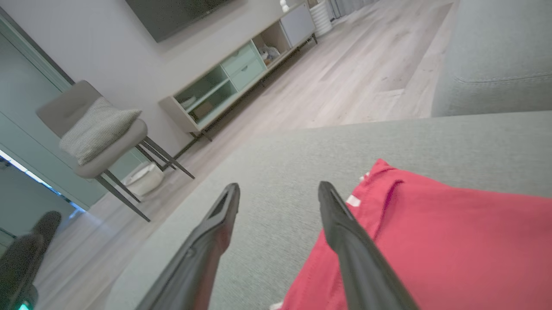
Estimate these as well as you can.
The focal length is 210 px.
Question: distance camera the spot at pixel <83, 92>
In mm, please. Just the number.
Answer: 1393

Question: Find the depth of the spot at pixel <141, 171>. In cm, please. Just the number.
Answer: 187.4

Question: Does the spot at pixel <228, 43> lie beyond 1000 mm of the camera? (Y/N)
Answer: Y

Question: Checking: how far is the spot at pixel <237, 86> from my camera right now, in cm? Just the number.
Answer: 201.4

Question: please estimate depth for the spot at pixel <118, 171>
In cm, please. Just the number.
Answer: 201.2

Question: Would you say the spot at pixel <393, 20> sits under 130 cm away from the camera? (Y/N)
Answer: N

